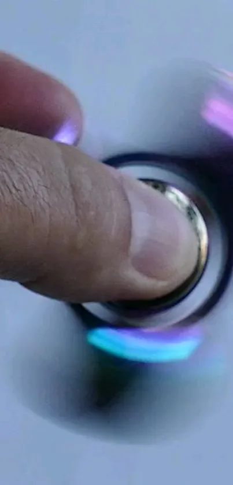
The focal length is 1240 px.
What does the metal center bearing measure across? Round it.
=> Just about 2 centimetres.
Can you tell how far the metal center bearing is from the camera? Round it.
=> Roughly 16 centimetres from the viewpoint.
